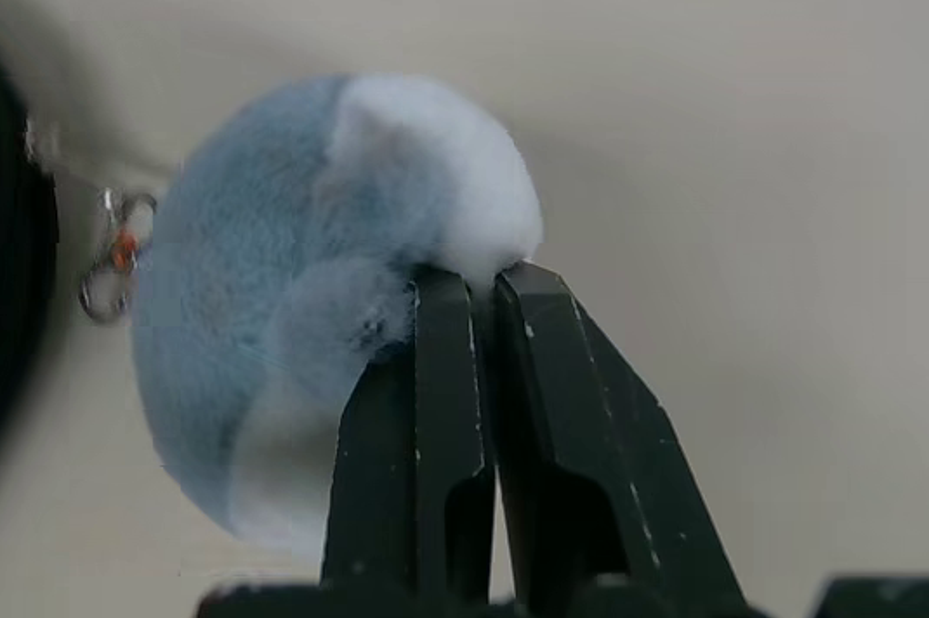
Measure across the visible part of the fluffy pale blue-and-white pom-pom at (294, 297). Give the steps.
Real size ≈ 6.8 cm
Opposite edges: (168, 474), (445, 87)
Size in pixels = √((445 − 168)² + (474 − 87)²) = 476 px
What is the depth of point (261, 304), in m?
0.089
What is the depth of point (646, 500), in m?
0.059
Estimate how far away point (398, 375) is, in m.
0.074
